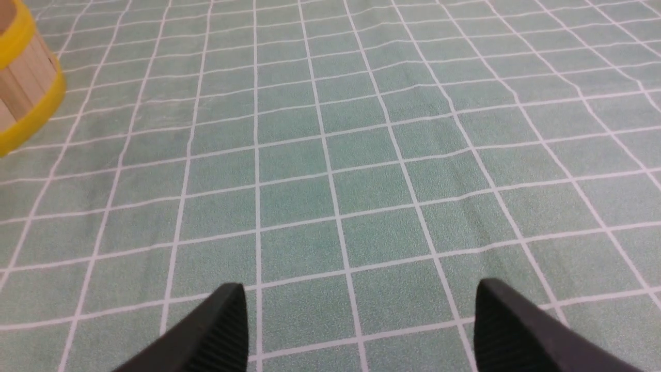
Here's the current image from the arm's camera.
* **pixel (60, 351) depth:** 233 millimeters
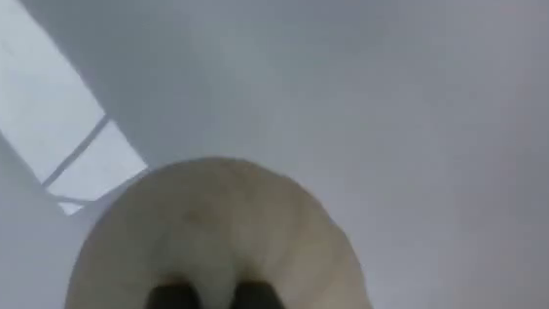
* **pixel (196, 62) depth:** 183 millimeters
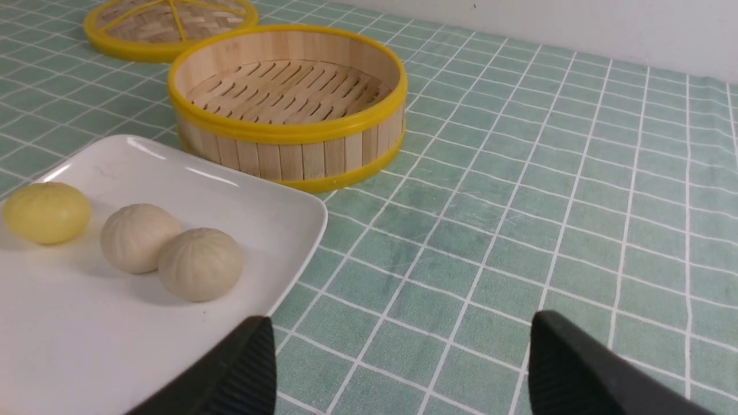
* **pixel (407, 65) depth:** 675 millimeters
